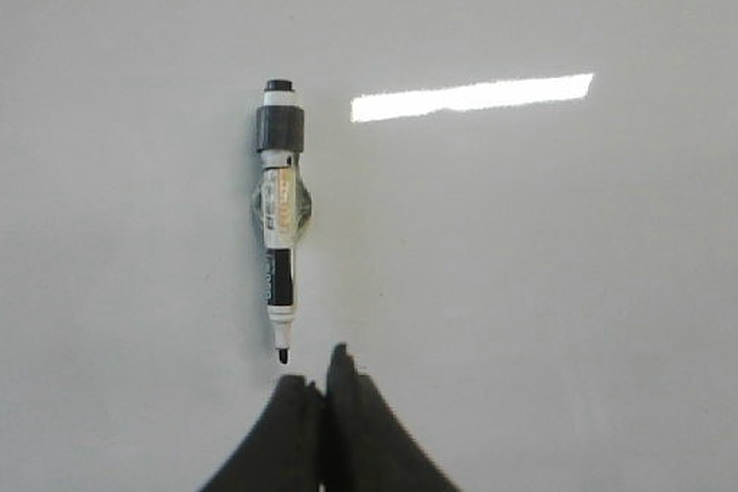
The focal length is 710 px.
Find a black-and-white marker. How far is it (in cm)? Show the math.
Position in the image: (280, 116)
Edges: (280, 79), (287, 361)
Apparent span = sqrt((287 - 280)^2 + (361 - 79)^2) = 282 px
Actual span: about 13.9 cm
Depth = focal length * actual span / apparent span = 710 * 13.9 / 282 = 35.0 cm
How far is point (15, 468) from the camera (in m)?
0.39
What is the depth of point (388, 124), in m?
0.36
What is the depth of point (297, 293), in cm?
37.3
